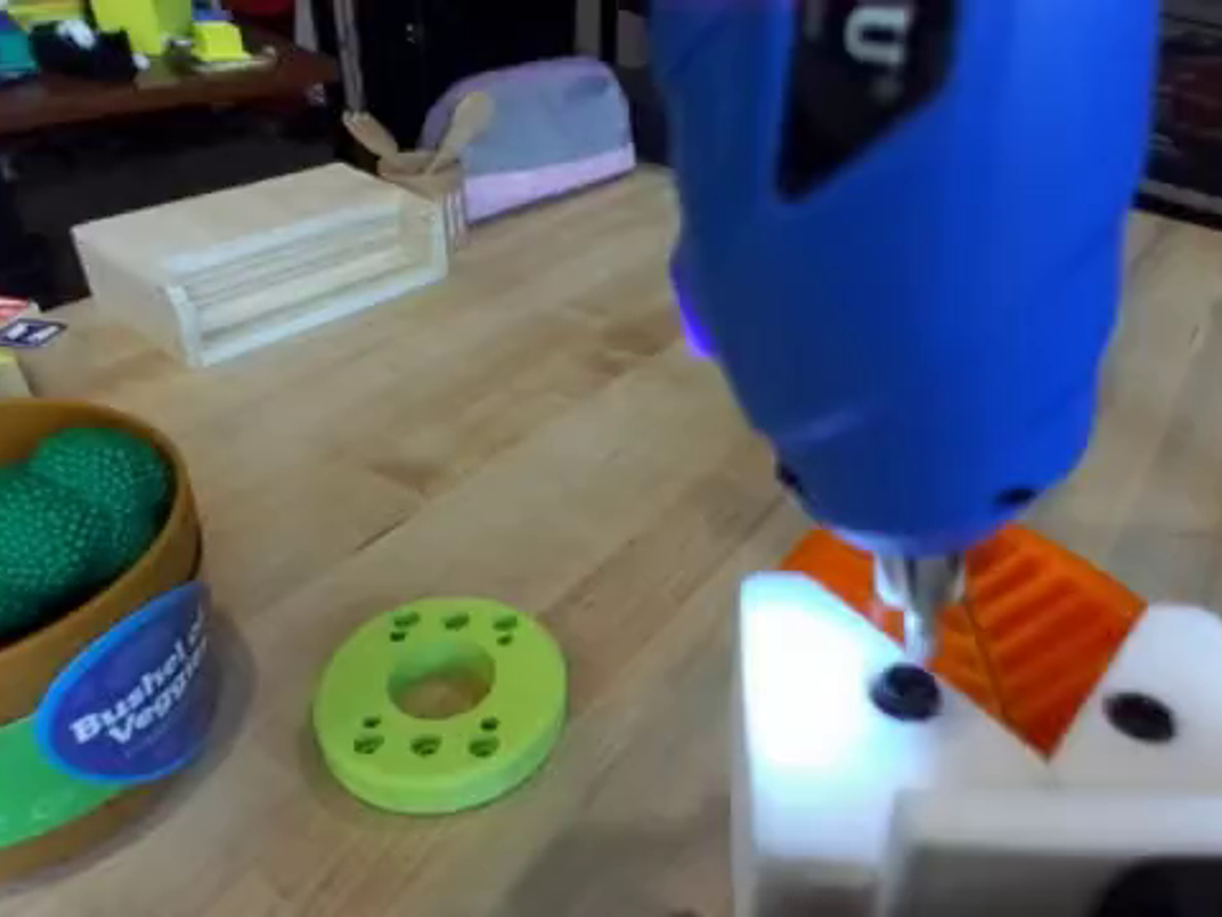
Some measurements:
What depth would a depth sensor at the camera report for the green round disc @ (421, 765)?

31 cm.

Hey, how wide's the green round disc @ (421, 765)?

9 cm.

